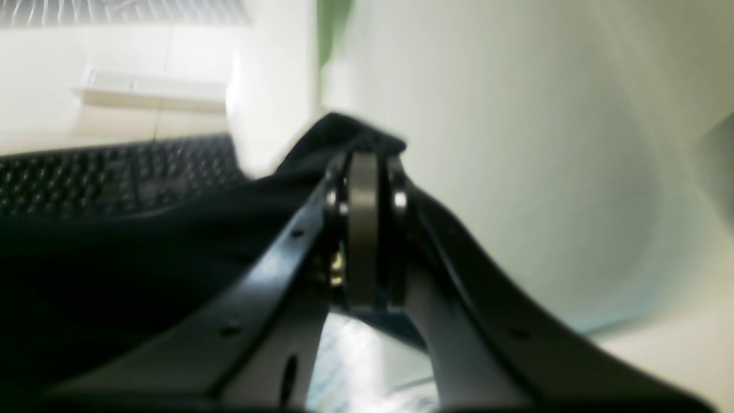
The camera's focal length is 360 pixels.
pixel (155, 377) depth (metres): 0.048
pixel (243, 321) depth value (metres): 0.060
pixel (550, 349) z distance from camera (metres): 0.054
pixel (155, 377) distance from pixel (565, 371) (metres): 0.055
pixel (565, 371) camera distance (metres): 0.050
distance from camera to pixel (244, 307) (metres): 0.063
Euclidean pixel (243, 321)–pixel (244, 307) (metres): 0.004
